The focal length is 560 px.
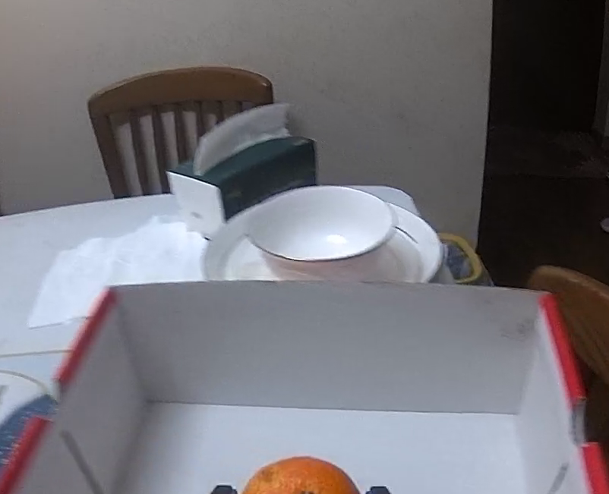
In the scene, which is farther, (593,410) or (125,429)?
(593,410)

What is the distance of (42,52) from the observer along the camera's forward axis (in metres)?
1.22

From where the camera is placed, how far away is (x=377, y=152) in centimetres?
138.0

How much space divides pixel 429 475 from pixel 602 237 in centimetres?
200.5

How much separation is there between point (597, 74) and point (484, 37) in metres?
1.98

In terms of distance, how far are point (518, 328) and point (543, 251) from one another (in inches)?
69.49

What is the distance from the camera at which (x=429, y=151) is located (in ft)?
4.51

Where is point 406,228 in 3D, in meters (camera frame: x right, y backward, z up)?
(0.092, -0.512, 0.018)

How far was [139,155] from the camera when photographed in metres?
1.36

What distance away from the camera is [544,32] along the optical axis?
8.635ft

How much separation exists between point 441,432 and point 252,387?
135 mm

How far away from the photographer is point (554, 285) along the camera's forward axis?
498 millimetres

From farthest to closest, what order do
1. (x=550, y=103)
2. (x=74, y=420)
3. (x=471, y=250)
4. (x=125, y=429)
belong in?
(x=550, y=103) → (x=471, y=250) → (x=125, y=429) → (x=74, y=420)

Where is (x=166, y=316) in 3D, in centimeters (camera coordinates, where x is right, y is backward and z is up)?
(-9.1, -36.3, -4.4)

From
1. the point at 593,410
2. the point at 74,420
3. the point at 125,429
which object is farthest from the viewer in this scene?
the point at 593,410

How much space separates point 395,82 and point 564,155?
1.73 meters

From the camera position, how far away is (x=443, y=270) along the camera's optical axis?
0.50 metres

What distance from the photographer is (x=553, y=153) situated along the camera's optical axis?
265.3 centimetres

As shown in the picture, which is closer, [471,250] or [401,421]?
[401,421]

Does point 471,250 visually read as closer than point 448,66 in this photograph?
No

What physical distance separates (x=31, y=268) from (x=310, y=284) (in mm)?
415

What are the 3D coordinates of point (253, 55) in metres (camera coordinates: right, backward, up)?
(-0.115, -1.253, 0.446)

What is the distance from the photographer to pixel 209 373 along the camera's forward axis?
1.260ft
